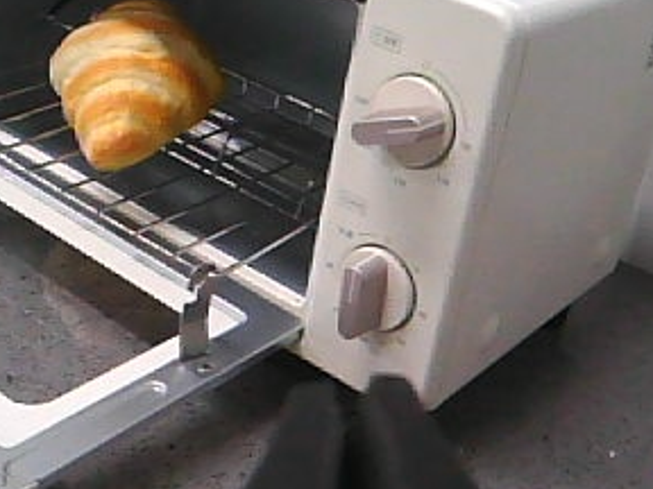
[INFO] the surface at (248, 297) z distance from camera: 509 millimetres.
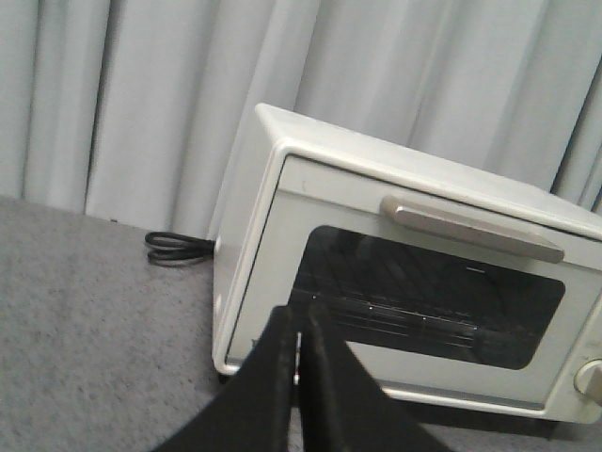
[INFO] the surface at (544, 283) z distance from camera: 375 millimetres.
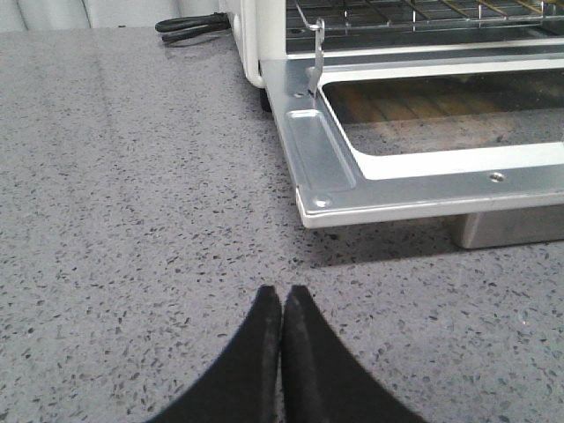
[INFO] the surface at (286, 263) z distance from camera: 196 millimetres.
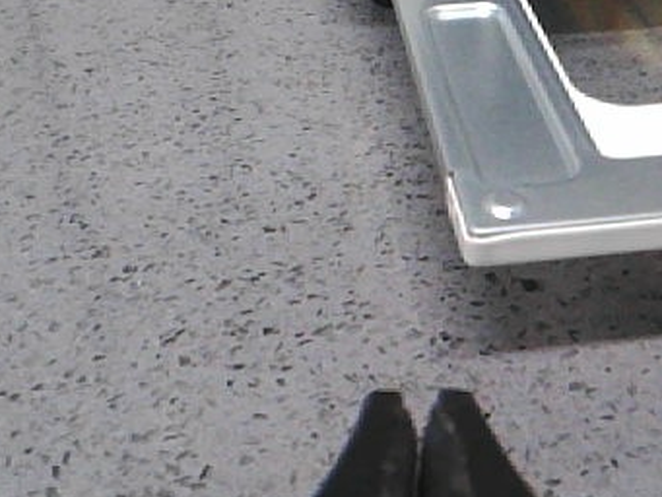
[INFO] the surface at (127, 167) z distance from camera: 257 millimetres.
